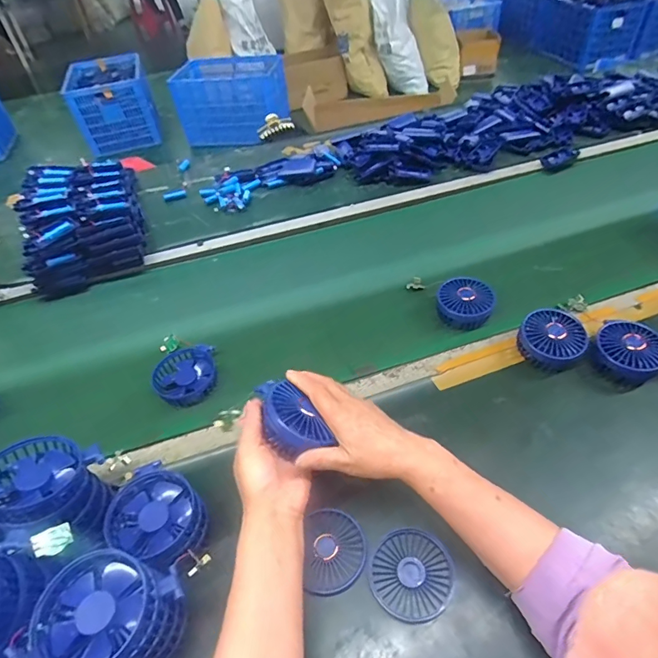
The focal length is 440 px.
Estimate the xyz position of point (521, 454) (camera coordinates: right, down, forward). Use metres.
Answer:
(0.249, 0.162, 0.551)

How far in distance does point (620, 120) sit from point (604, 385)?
2.599 ft

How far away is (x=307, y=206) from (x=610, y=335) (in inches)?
25.54

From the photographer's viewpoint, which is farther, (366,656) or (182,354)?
(182,354)

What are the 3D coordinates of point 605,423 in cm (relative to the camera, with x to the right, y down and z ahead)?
(35.7, 12.1, 54.8)

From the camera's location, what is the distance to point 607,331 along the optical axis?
1.916ft

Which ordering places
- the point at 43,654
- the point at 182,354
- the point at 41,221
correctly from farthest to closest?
the point at 41,221
the point at 182,354
the point at 43,654

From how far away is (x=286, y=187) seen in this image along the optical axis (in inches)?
39.56

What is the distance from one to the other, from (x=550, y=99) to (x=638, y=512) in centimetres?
101.2

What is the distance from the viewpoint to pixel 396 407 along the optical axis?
1.962 feet

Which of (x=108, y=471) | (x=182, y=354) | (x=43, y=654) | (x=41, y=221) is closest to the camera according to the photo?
(x=43, y=654)

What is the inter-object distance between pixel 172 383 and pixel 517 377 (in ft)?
1.59

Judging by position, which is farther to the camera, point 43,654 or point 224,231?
point 224,231

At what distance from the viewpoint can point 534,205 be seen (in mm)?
1435

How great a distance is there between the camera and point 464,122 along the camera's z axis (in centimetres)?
108.6

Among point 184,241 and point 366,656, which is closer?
point 366,656

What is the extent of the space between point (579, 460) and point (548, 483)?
49mm

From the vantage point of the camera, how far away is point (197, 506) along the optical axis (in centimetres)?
46.2

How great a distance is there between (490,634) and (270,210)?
2.749 ft

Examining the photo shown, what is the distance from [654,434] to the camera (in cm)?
53.6

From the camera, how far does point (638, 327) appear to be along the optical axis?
22.96 inches

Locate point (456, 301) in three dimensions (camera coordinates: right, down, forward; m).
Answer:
(0.196, -0.041, 0.665)

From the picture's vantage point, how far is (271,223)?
96.2cm
